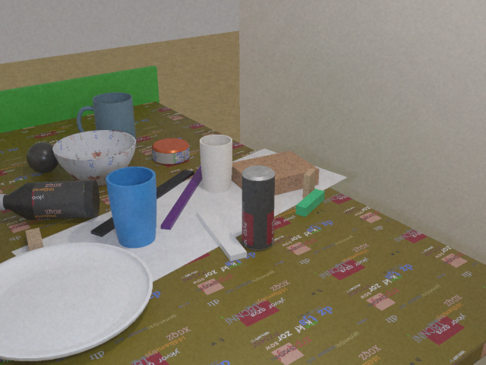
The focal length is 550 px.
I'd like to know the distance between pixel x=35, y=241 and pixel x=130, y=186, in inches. 7.7 in
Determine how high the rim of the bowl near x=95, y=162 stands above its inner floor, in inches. 2.9 in
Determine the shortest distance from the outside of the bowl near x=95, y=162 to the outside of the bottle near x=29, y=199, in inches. 2.2 in
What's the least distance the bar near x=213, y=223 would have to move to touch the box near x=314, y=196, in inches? 5.5 in
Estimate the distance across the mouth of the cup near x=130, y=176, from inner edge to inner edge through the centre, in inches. 2.8 in
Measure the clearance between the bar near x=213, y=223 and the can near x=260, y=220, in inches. 0.3 in
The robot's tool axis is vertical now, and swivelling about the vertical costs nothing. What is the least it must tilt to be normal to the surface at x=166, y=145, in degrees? 0°
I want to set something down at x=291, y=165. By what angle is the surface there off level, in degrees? 0°
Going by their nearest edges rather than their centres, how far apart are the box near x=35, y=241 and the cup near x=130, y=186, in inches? 4.7 in
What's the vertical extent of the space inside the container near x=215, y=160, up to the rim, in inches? 3.8 in
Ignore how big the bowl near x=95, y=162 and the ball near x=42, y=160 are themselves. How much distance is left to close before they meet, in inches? 0.8 in
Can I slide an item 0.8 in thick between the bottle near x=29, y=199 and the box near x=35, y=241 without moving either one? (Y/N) Y
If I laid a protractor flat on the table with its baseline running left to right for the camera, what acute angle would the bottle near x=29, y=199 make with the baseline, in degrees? 4°
